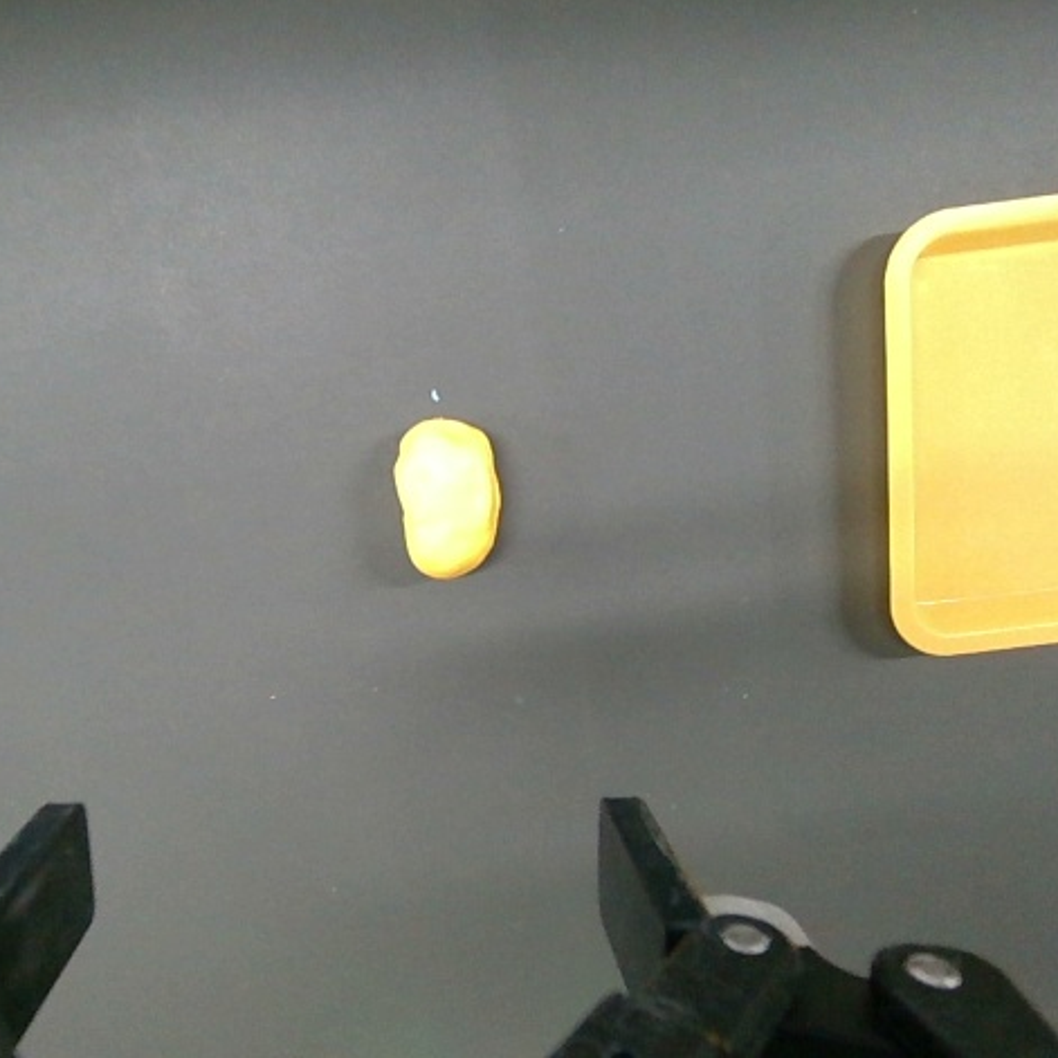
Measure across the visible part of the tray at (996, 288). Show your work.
True size: about 26.4 cm
Edge pixels: (999, 203), (999, 648)
Size in pixels = 648 - 203 = 445 px
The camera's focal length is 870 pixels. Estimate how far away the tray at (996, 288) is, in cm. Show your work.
Depth = focal length * true size / size in pixels = 870 * 26.4 / 445 = 51.6 cm
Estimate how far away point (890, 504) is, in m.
0.522
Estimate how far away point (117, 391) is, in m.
0.533
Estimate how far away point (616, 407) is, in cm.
53.4
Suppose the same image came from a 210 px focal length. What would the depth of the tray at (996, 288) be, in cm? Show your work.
Depth = focal length * true size / size in pixels = 210 * 26.4 / 445 = 12.5 cm
